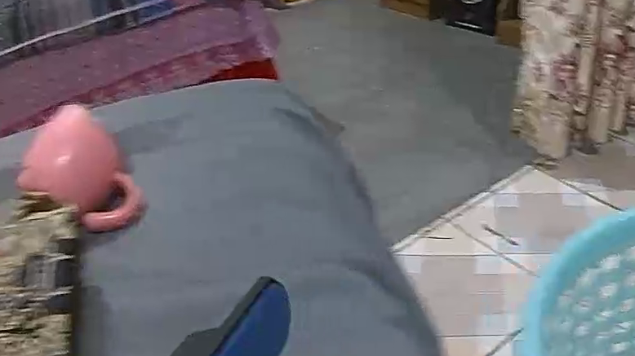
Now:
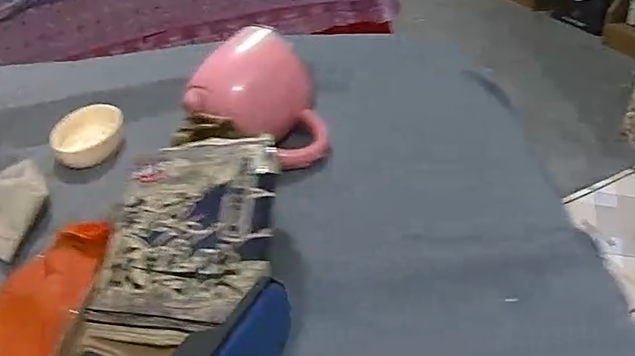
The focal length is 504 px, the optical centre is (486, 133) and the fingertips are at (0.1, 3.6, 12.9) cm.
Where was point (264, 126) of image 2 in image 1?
[81, 194]
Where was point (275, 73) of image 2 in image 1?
[87, 145]
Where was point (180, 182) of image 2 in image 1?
[11, 255]
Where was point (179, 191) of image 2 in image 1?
[10, 262]
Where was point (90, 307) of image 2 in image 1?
out of view
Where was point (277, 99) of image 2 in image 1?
[91, 168]
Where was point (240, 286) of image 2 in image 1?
[48, 337]
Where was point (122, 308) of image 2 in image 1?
out of view
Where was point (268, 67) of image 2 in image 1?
[82, 140]
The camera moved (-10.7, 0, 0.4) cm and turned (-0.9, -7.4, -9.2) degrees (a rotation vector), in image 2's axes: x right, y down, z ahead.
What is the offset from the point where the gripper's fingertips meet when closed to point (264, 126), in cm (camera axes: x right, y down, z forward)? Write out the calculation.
Match in image 1: (81, 194)
Lens distortion: too large to triangulate
Estimated depth ≈ 29.8 cm
Right of the camera ≈ -14.1 cm
Down from the camera ≈ -0.5 cm
From the fingertips = (right, down, depth) − fingertips = (-14.1, -0.5, 29.8) − (0.1, 3.6, 12.9) = (-14.2, -4.1, 16.9) cm
Between the fingers? no
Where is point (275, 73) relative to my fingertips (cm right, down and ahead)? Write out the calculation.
Match in image 1: (87, 145)
Lens distortion: too large to triangulate
Estimated depth ≈ 30.0 cm
Right of the camera ≈ -13.5 cm
Down from the camera ≈ -3.8 cm
From the fingertips = (right, down, depth) − fingertips = (-13.5, -3.8, 30.0) − (0.1, 3.6, 12.9) = (-13.6, -7.4, 17.1) cm
Between the fingers? no
